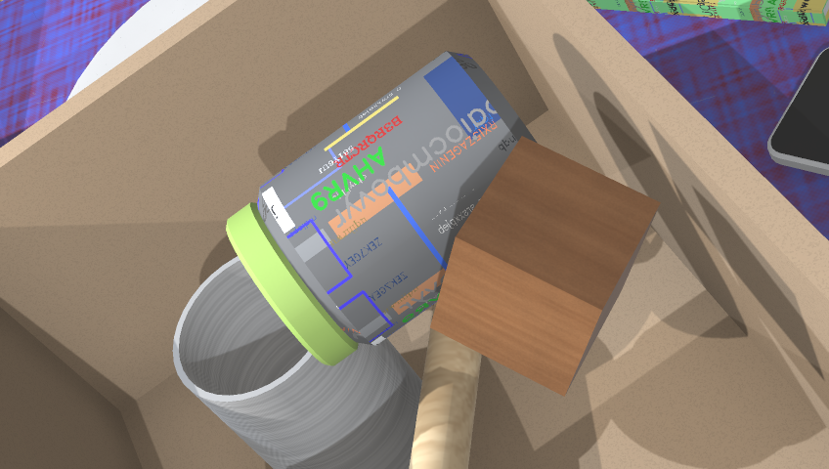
Prompt: What's the camera depth reading for the jar located at column 376, row 208? Tell me briefly.
Response: It's roughly 539 mm from the lens.

Prompt: Find the distance between the cube located at column 542, row 264 and the camera. Tell me briefly.
Response: Estimated at 475 mm.

Prompt: farther from camera: point column 447, row 88 than point column 231, row 267? (yes/no)
Response: no

